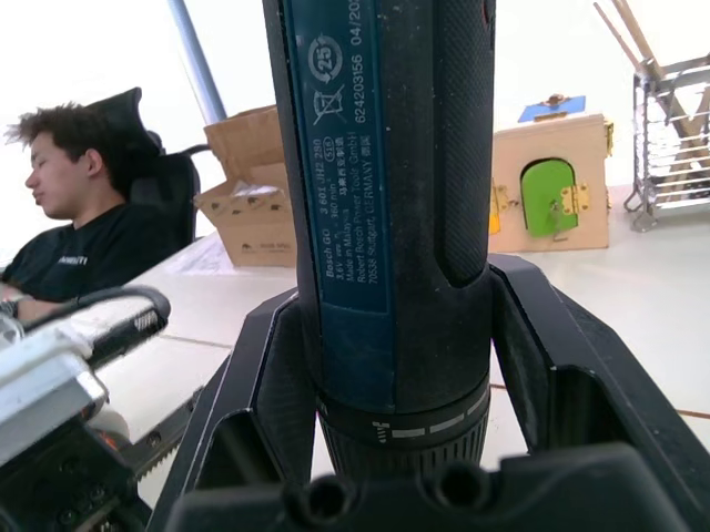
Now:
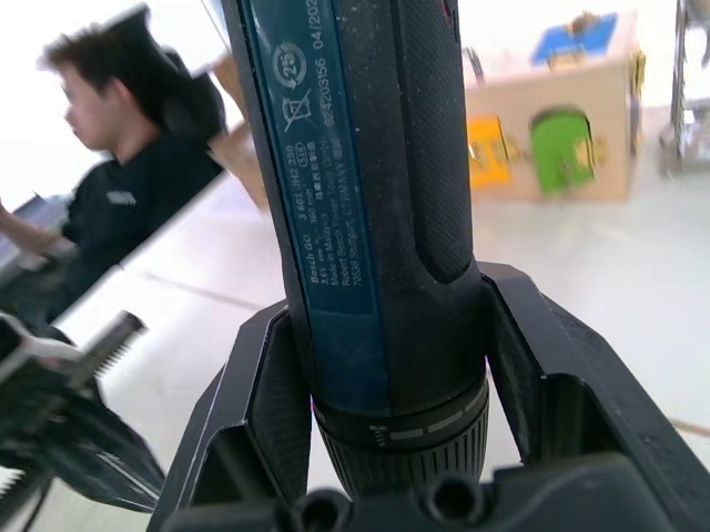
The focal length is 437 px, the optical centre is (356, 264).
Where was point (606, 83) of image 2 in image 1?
[587, 136]
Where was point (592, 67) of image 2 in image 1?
[577, 118]
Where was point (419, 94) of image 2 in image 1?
on the gripper
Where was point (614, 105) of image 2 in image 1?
[594, 156]
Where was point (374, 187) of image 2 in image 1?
moved
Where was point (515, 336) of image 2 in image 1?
on the gripper
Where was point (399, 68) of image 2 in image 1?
on the gripper
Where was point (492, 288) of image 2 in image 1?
on the gripper
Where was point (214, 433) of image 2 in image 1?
on the gripper
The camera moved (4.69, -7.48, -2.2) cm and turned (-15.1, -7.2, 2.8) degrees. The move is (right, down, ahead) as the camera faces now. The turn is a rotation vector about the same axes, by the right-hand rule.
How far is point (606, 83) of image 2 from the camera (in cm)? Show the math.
Same point in image 1: (587, 136)
Lens distortion: small
Corrected for the turn = (587, 136) rotated by (15.1, 7.2, -2.8) degrees = (690, -38)
Disparity in y = -38 - 83 = -121 px
Pixels from centre = -38 - 264 = -302 px
Depth = (focal length × move down - pixels from centre × move ahead) / disparity = (437 × (-7.48) - (-302) × (-2.2)) / (-121) = (-3268.76 - 664.4) / (-121) = -3933.16 / (-121) = 32.5 cm
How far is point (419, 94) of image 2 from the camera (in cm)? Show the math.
Same point in image 1: it moves with the camera, so can't triangulate
Depth by eye ≈ 6.1 cm
